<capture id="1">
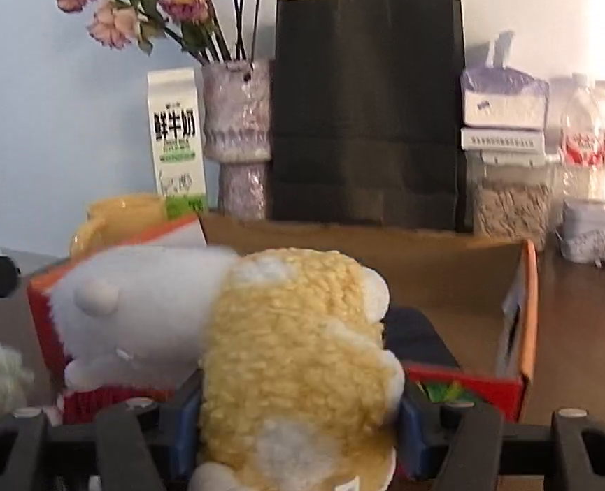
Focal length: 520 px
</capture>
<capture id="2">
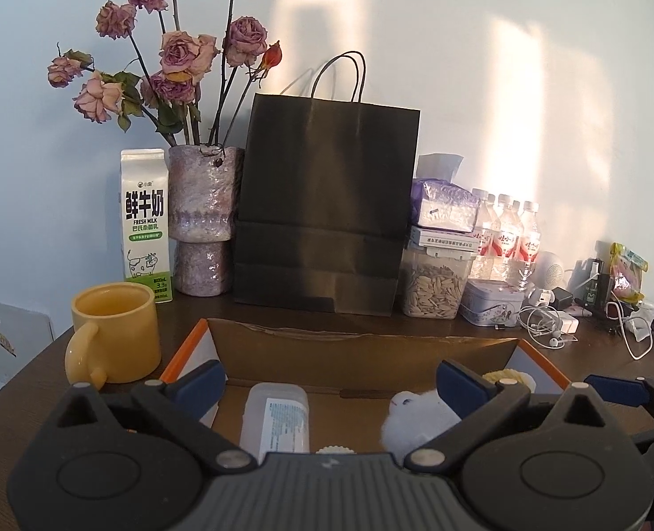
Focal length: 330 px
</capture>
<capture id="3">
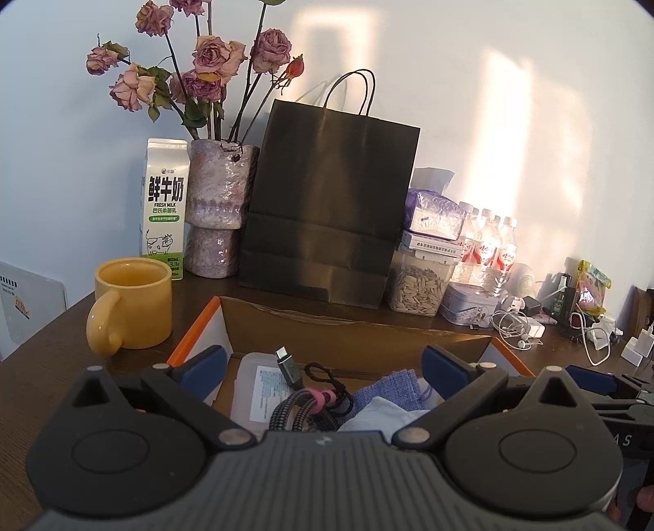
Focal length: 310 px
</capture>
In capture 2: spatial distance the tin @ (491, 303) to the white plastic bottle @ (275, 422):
45.3 cm
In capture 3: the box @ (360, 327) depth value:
31.6 cm
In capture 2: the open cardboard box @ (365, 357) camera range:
30.5 cm
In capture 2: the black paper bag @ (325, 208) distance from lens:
49.3 cm
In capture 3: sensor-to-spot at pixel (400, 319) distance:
52.8 cm
